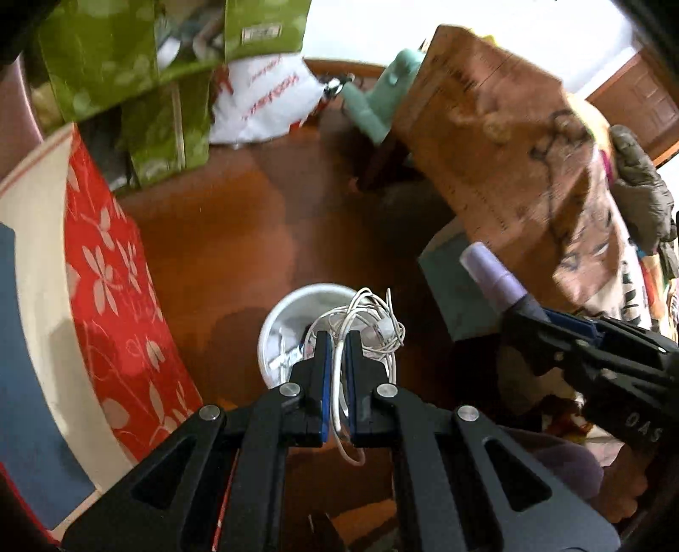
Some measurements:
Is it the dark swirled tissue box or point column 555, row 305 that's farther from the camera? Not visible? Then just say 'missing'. missing
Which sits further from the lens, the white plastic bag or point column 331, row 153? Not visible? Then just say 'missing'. Point column 331, row 153
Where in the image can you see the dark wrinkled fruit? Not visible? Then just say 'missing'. missing
